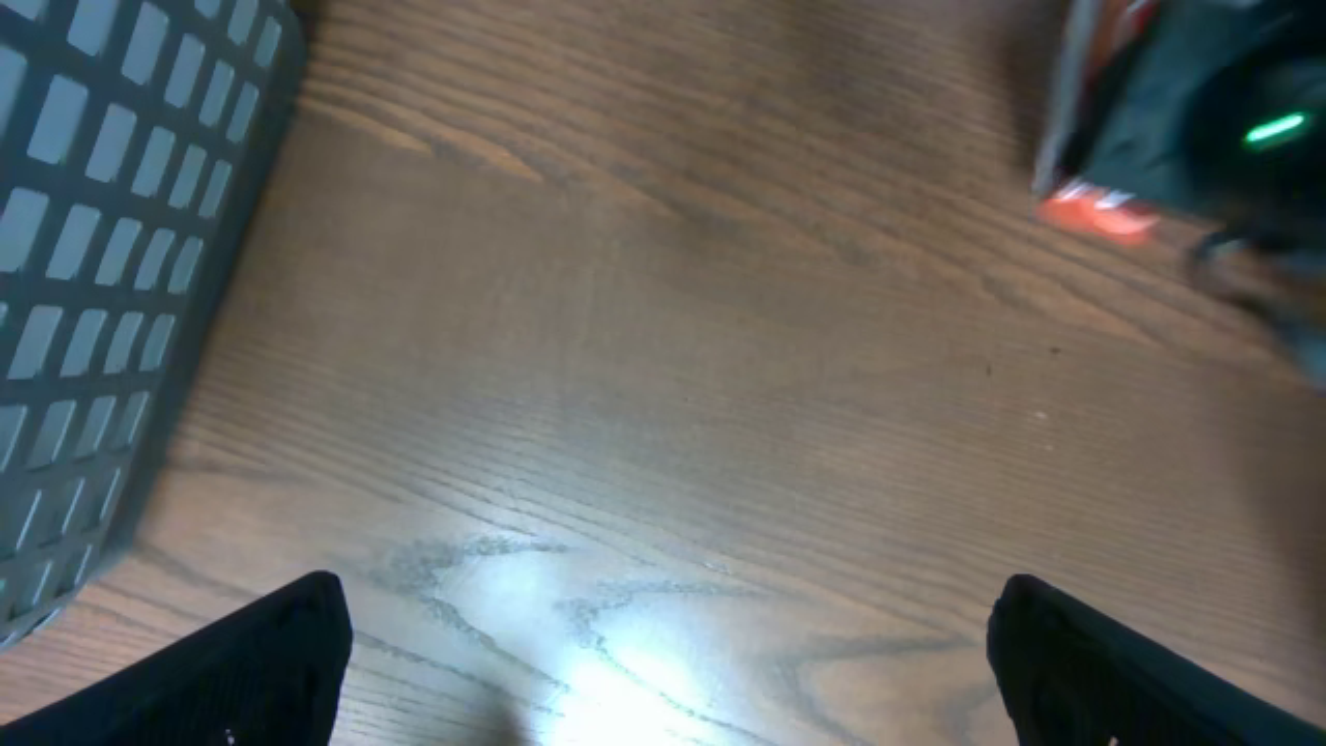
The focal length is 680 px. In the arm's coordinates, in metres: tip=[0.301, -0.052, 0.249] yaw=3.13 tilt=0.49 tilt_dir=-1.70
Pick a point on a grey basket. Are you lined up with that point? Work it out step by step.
Grey basket: at (146, 83)
Where the gripper would land: (637, 450)
Gap right in the picture ≈ -0.178 m
Gap up in the picture ≈ 0.138 m
Picture right, in the arm's axes = (cos(yaw), sin(yaw)) = (cos(3.13), sin(3.13)) = (-1.000, 0.012)
Picture up, in the arm's axes = (-sin(yaw), cos(yaw)) = (-0.012, -1.000)
Move = gap right × picture right + gap up × picture up = -0.178 × (-1.000, 0.012) + 0.138 × (-0.012, -1.000) = (0.176, -0.140) m
New position = tip + move = (0.301, -0.052) + (0.176, -0.140) = (0.477, -0.192) m
Length of the move = √(0.176² + (-0.140)²) = 0.225 m
Lined up (within 0.02 m)? 0.225 ≥ 0.02, so no
